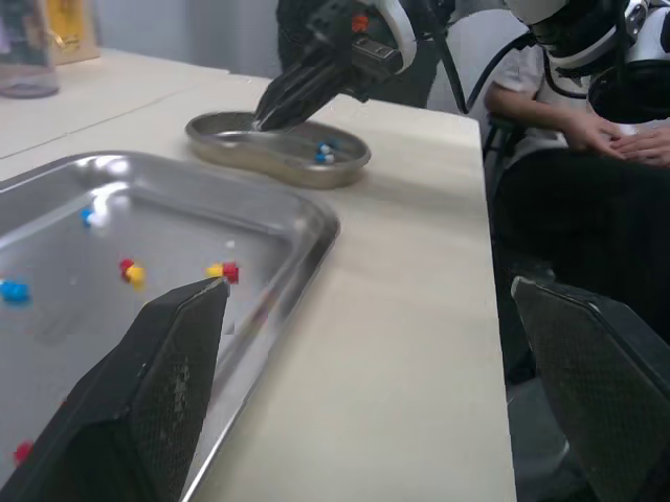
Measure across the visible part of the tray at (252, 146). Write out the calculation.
Actual size ≈ 15.6 cm
Edges: (190, 137), (366, 163)
Apparent size = sqrt((366 - 190)^2 + (163 - 137)^2) = 178 px
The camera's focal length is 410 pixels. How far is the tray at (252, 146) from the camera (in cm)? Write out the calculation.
Depth = focal length * actual size / apparent size = 410 * 15.6 / 178 = 35.9 cm
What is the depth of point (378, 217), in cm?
33.1
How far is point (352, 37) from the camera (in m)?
0.261
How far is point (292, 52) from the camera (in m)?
0.288
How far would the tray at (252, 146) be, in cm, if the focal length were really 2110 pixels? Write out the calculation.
Depth = focal length * actual size / apparent size = 2110 * 15.6 / 178 = 184.9 cm
